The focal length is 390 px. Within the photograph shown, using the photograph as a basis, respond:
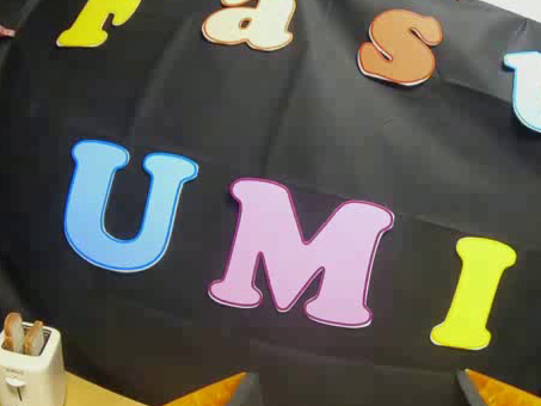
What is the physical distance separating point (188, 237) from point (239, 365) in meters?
0.344

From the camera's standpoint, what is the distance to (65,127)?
916 mm

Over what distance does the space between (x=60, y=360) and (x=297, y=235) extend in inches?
24.58

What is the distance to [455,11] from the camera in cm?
87.6

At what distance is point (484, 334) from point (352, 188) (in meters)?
0.507

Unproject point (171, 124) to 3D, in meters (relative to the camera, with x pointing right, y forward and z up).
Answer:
(-0.239, 0.887, 0.207)

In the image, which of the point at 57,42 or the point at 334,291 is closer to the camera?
the point at 334,291

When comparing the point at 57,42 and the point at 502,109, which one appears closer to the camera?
the point at 502,109

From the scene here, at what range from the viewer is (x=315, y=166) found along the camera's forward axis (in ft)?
2.777

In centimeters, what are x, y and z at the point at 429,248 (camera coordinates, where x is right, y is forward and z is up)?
(34.5, 80.2, -11.6)

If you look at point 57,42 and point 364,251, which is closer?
point 364,251

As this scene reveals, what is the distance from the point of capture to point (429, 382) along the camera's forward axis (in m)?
0.760

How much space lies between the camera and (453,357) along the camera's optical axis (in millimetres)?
764

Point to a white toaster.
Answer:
[26,370]

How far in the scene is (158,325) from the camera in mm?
832

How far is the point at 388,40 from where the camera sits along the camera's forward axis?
0.880 m

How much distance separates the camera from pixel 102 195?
0.881 meters

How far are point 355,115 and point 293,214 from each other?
29.3 centimetres
